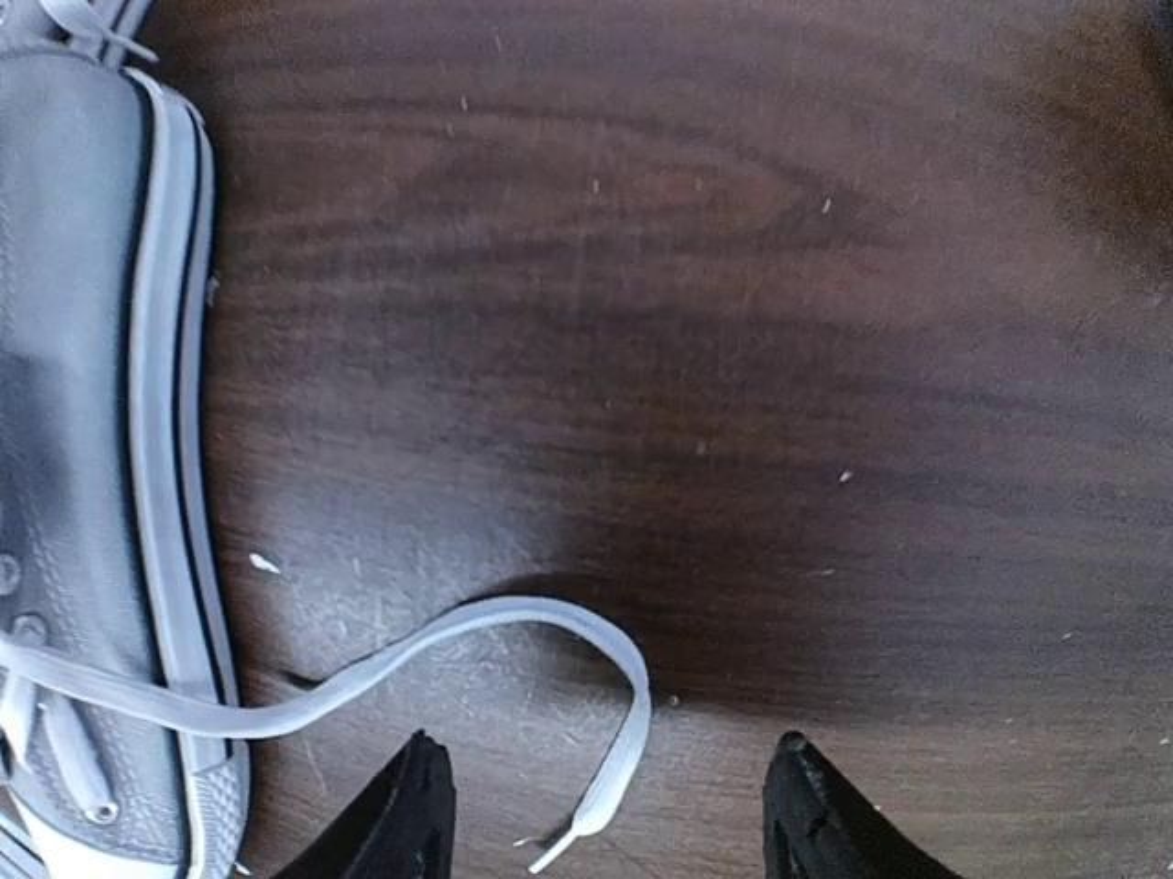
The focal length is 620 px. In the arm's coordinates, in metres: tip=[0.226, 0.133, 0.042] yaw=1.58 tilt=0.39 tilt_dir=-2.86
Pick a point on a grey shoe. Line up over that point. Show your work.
Grey shoe: pixel (123, 724)
Spot straight below the gripper: (624, 680)
Gap right in the picture ~ -0.115 m
Gap up in the picture ~ -0.012 m
Picture right, in the arm's axes = (cos(yaw), sin(yaw)) = (cos(1.58), sin(1.58)) = (-0.009, 1.000)
Picture up, in the arm's axes = (-sin(yaw), cos(yaw)) = (-1.000, -0.009)
Move = gap right * picture right + gap up * picture up = -0.115 * (-0.009, 1.000) + (-0.012) * (-1.000, -0.009) = (0.013, -0.115) m
Goal = tip + move = (0.226, 0.133) + (0.013, -0.115) = (0.239, 0.018) m
Length of the move = sqrt(0.013**2 + (-0.115)**2) = 0.116 m
Lined up already (within 0.02 m)? 0.116 >= 0.02, so no
